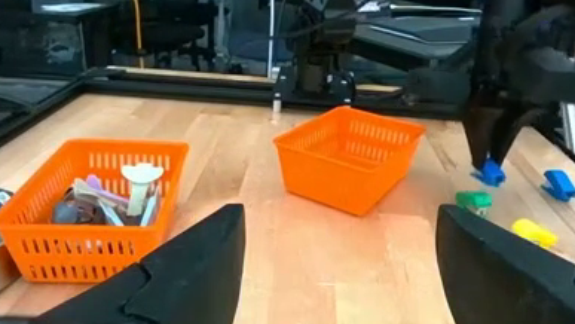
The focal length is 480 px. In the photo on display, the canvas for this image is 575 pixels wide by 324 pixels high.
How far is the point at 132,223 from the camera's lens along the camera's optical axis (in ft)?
1.326

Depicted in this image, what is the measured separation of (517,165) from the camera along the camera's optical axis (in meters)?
0.622

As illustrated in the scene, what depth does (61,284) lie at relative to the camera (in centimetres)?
35.8

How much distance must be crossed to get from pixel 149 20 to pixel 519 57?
8.547 feet

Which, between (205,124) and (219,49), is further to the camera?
(219,49)

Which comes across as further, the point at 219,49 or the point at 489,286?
the point at 219,49

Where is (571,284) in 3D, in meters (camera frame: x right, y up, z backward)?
(0.041, -0.018, -0.069)

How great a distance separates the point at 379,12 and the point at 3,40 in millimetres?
2487

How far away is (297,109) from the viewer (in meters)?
0.771

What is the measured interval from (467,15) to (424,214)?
3.024 ft

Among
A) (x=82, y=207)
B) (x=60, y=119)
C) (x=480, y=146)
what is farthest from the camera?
(x=60, y=119)

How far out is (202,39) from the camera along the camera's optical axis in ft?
9.890

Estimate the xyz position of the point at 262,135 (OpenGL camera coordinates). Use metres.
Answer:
(-0.034, 0.036, -0.658)

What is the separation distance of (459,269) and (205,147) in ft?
1.752

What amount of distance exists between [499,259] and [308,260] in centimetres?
33.4

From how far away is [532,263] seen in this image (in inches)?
2.97

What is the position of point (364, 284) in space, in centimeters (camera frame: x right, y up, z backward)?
(6.1, -9.6, -38.1)

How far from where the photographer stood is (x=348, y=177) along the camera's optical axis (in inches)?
17.94

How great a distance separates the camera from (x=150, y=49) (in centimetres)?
267.2

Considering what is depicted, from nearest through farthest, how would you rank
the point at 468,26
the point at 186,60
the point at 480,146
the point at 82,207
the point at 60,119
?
1. the point at 82,207
2. the point at 480,146
3. the point at 60,119
4. the point at 468,26
5. the point at 186,60

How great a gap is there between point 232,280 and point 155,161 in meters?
0.381

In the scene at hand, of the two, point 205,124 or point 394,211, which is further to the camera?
point 205,124

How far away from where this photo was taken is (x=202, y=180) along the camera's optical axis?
52.5 cm
